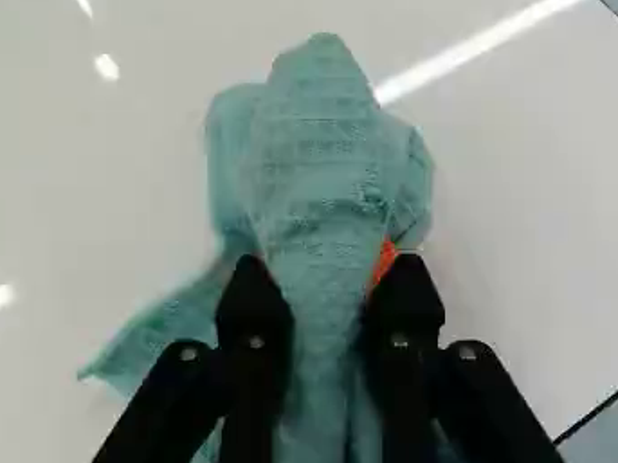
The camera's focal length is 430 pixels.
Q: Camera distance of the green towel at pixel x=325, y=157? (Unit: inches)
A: 5.5 in
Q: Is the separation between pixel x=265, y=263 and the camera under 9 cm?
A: no
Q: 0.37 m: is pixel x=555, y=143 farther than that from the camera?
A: no
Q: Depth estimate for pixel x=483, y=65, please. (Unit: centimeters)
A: 23.3 cm
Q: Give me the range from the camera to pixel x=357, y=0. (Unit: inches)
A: 9.8 in
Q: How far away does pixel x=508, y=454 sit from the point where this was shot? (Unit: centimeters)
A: 10.2 cm
